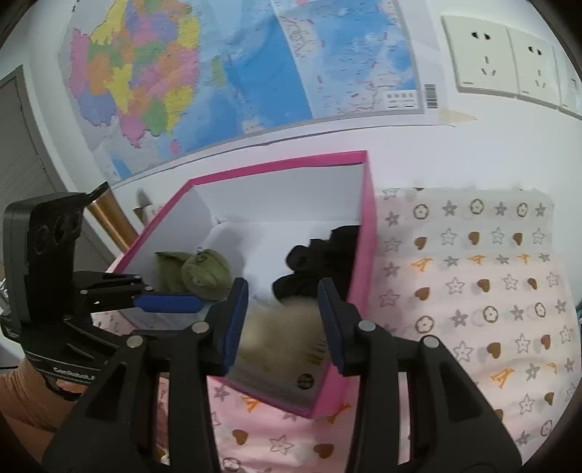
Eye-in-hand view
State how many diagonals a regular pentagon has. A regular pentagon has five diagonals.
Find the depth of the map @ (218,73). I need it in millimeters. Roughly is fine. approximately 240 mm
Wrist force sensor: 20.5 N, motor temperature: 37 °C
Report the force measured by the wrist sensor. The wrist sensor measured a force of 20.5 N.
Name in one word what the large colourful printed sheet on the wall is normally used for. Navigation
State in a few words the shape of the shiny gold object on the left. Roughly cylindrical
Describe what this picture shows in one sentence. A white box with pink edges holds a green item, a black fabric item and a blurry cream item, with a patterned cloth beneath it, a map on the wall behind and black gripper parts in the foreground.
